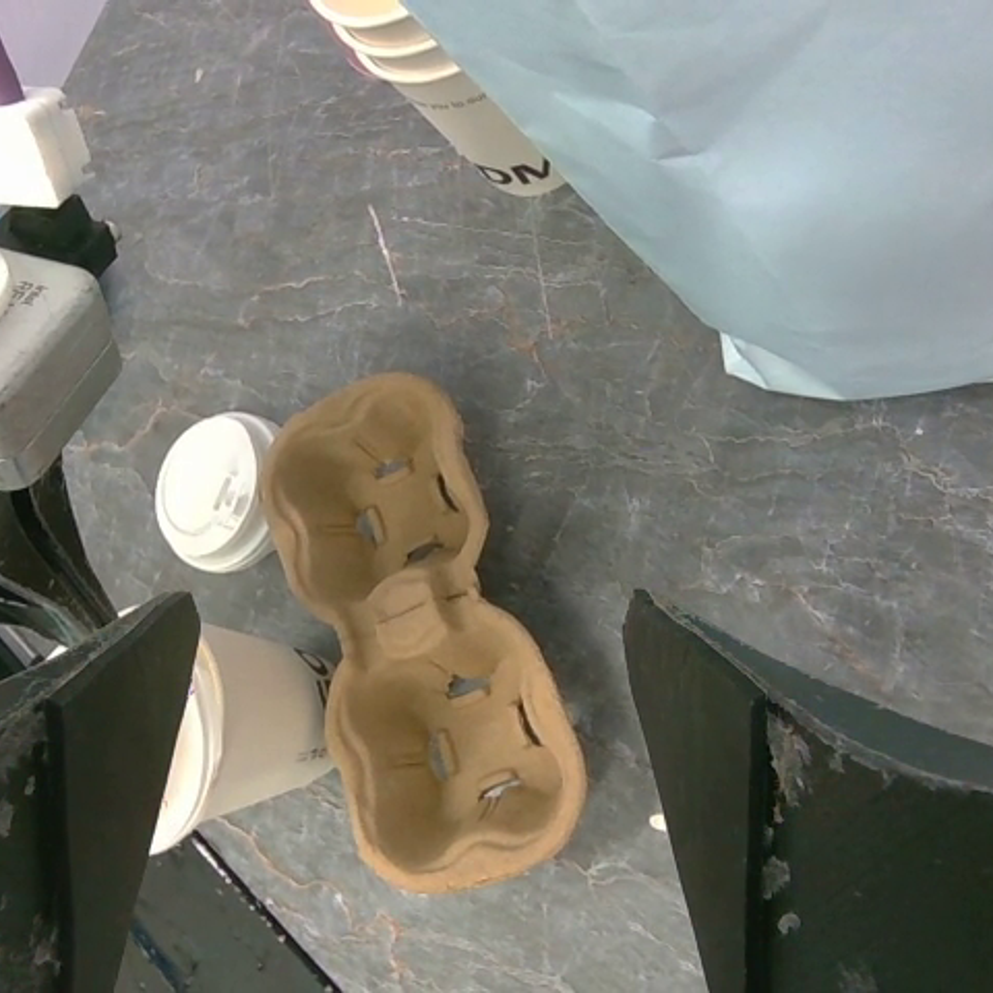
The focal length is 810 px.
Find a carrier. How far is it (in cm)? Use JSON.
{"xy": [425, 685], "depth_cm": 36.6}
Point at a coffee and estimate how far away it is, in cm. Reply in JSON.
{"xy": [249, 725], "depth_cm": 30.4}
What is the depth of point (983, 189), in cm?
16.5
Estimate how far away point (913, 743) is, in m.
0.079
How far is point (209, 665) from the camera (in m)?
0.295
